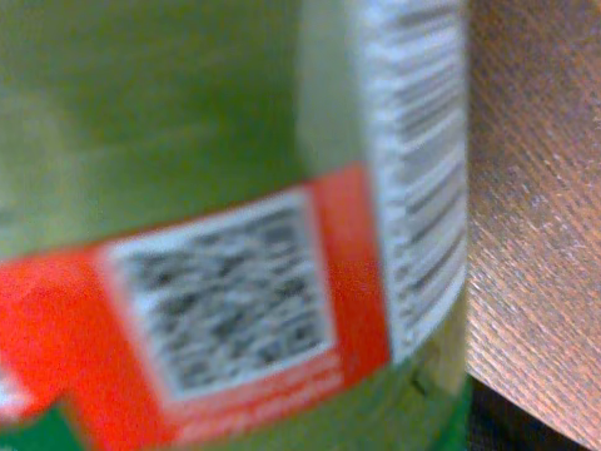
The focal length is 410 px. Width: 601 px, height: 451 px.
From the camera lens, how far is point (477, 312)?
0.106 m

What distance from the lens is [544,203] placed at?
0.094m

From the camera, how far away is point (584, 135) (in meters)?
0.088

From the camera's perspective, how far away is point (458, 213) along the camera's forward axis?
94 millimetres

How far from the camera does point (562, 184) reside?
0.093 m

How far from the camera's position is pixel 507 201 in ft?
0.309

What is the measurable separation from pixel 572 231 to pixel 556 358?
0.123 ft

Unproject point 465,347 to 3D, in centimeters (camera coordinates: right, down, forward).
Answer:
(4.2, 3.1, 10.9)

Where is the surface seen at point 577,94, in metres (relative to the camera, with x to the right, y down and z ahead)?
(0.054, -0.026, 0.085)

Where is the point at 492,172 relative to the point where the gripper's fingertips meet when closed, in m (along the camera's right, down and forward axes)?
(0.051, -0.046, -0.003)

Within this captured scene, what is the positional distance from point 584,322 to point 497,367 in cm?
2.3

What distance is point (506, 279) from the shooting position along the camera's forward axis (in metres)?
0.102

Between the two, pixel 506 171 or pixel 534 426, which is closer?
pixel 534 426

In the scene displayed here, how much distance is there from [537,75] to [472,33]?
0.016 metres

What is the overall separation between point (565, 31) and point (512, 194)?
0.106 feet

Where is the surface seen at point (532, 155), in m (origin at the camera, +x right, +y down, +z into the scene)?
(0.048, -0.015, 0.090)

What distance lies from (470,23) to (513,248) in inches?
2.00

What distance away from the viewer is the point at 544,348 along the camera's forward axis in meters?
0.111

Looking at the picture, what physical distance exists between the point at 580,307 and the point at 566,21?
0.218ft

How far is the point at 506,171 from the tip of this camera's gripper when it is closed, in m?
0.071

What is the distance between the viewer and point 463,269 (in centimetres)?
10.0
